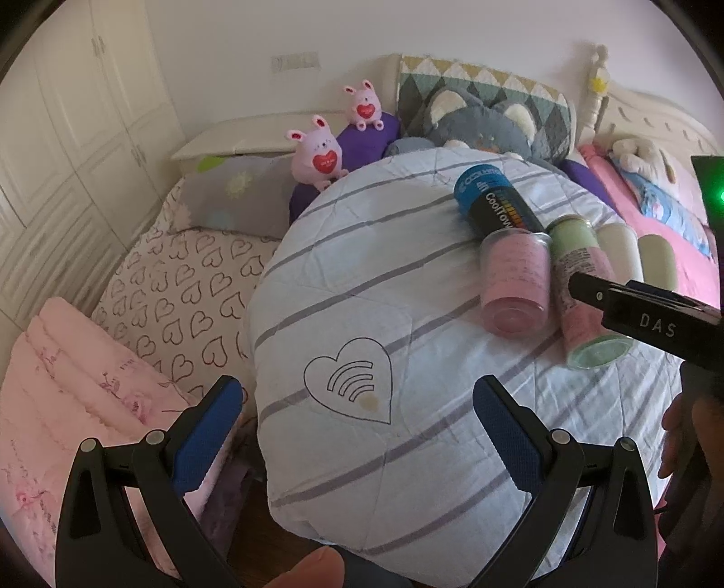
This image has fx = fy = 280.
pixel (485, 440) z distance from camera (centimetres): 16
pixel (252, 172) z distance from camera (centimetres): 88
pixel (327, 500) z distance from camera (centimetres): 15
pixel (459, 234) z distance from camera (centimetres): 27
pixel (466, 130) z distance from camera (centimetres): 71
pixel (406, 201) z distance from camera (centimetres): 31
